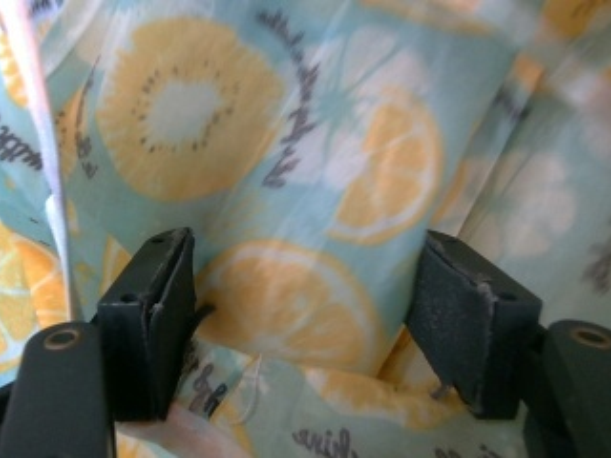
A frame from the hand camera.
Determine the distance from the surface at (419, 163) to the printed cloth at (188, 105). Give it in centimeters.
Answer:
5 centimeters
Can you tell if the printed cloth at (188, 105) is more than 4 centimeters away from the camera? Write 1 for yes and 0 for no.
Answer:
1
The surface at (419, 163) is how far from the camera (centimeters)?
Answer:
Around 8 centimeters.
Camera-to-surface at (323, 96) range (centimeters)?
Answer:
Its depth is about 9 centimeters.
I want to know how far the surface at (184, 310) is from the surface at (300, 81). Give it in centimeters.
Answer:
5 centimeters
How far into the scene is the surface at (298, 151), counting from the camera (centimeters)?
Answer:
Around 9 centimeters.
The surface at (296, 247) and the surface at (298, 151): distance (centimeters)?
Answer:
2 centimeters or so.
